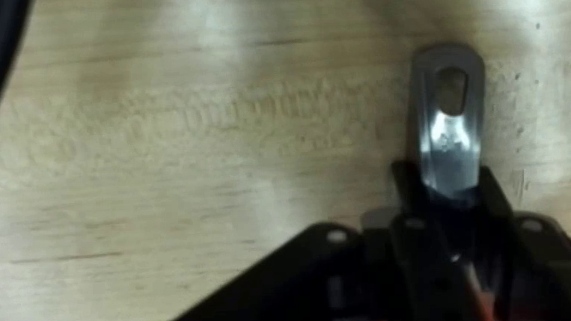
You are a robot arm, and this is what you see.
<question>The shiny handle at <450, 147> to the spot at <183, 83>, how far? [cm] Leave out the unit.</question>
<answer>7.7</answer>
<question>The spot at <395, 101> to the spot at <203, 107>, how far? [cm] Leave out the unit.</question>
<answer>5.6</answer>
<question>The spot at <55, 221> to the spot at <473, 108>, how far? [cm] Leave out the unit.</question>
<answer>12.9</answer>
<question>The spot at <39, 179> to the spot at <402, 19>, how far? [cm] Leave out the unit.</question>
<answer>11.6</answer>
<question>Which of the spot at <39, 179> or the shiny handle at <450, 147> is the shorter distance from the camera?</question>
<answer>shiny handle at <450, 147></answer>
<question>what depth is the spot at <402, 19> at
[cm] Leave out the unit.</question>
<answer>15.0</answer>
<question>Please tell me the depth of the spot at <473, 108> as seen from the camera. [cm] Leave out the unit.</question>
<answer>14.6</answer>
